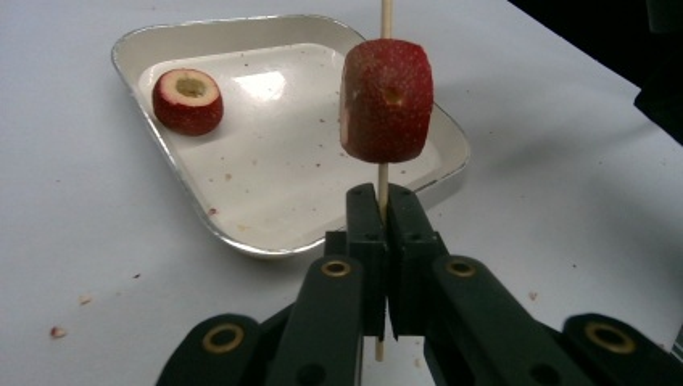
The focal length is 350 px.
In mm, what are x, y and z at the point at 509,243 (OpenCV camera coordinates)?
(88, 27, 183)

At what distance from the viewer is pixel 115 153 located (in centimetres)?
15.1

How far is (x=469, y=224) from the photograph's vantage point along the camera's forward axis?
0.184 metres

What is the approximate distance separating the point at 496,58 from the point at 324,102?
0.687 feet

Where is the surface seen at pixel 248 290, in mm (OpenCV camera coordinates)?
(-35, 36, 131)

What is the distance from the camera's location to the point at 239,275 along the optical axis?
134 mm

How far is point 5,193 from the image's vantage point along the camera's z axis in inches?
5.05

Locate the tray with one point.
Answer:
(242, 237)

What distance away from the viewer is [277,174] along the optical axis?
0.542 feet

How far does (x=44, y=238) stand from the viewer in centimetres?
12.2

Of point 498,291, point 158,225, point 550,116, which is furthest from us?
point 550,116

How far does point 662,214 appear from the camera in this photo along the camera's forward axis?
240mm

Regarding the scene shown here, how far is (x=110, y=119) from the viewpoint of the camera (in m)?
0.162

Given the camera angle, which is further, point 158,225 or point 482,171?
point 482,171

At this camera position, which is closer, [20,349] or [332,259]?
[332,259]

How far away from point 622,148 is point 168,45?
1.120 feet

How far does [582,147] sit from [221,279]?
0.911ft

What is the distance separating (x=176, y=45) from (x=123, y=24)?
0.145 ft

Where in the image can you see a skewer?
[384, 177]
